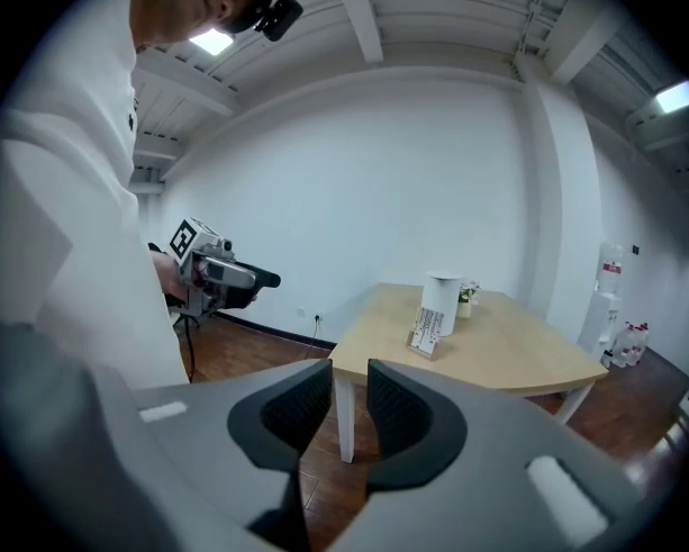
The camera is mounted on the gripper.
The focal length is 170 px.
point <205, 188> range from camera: 1.9m
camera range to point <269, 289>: 1.8m
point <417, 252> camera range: 1.2m
